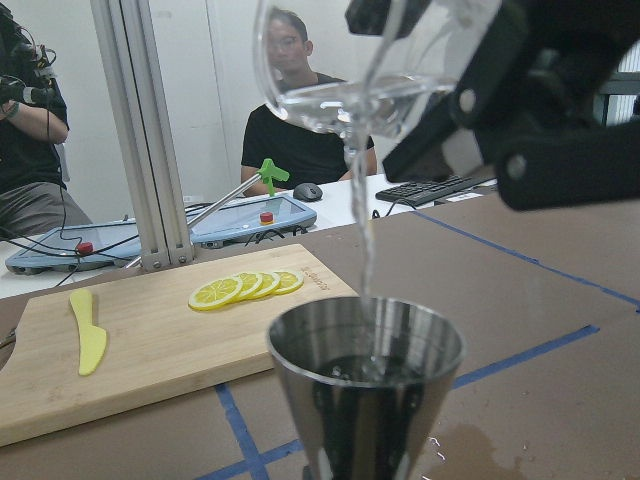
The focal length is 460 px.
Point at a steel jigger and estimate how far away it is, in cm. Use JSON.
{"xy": [365, 391], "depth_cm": 9.4}
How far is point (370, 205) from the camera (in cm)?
121.9
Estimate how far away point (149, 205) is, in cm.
58.6
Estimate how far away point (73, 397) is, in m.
0.351
